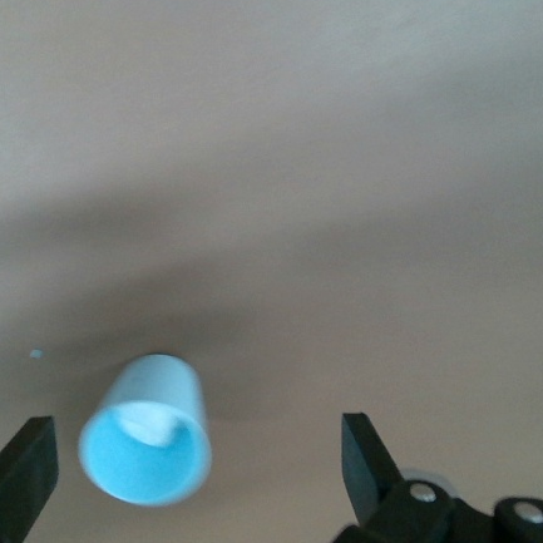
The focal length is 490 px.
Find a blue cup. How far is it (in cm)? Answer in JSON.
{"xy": [146, 449], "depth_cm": 33.3}
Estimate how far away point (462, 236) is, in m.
0.355
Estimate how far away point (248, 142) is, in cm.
33.5
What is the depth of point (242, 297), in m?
0.366
